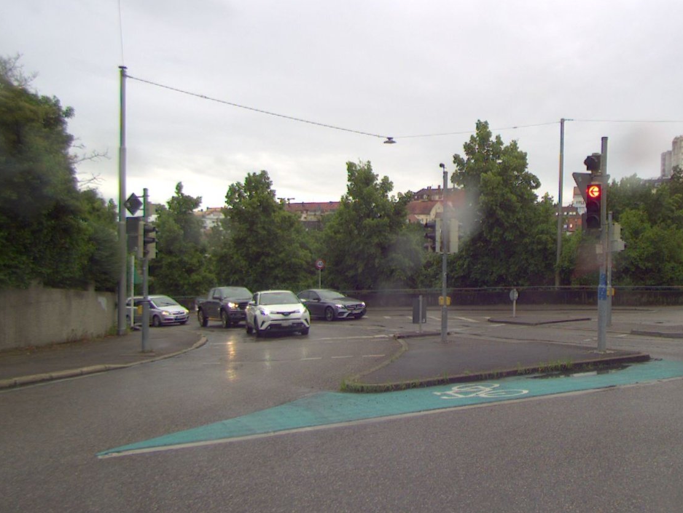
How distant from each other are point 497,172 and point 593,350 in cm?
2406

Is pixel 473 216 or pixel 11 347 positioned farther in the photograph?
pixel 473 216

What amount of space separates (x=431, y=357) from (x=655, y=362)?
388cm

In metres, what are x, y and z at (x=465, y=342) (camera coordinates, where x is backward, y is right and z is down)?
(-12.96, 2.72, 1.82)

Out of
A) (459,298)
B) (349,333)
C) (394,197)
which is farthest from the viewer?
(394,197)

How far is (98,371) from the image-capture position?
37.1ft

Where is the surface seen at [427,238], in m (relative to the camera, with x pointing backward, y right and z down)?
(-15.74, 2.29, -0.46)

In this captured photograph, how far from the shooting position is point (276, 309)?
20.2m

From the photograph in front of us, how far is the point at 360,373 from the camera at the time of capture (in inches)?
363

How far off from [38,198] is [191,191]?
37859mm

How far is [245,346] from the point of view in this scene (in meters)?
15.8

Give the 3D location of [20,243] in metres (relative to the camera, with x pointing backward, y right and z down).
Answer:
(-15.83, -7.75, -0.28)

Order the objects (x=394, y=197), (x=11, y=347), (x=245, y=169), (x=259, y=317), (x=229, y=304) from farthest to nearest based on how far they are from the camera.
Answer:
(x=245, y=169) > (x=394, y=197) > (x=229, y=304) > (x=259, y=317) > (x=11, y=347)

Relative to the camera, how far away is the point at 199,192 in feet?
173

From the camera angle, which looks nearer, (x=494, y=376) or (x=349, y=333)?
(x=494, y=376)

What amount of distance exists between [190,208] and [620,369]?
46428 mm

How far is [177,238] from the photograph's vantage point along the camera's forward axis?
50.4 metres

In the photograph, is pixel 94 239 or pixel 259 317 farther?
pixel 259 317

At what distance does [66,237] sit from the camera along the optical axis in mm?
17318

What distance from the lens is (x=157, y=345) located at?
16.1 metres

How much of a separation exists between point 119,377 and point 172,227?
4025 cm

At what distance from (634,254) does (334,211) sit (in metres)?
20.3

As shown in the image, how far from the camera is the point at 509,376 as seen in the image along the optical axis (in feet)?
29.1
